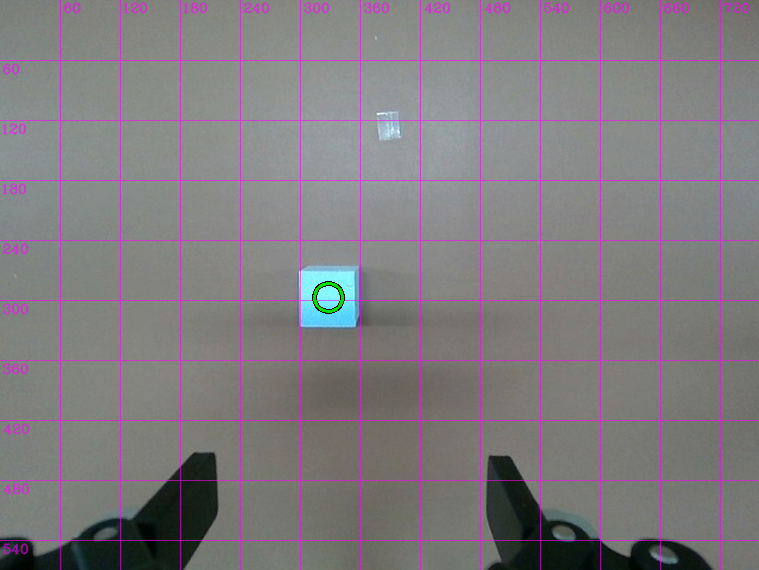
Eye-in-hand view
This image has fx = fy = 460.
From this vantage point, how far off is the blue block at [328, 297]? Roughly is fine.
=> Around 482mm.
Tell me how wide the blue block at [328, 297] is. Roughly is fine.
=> I'd put it at 63mm.
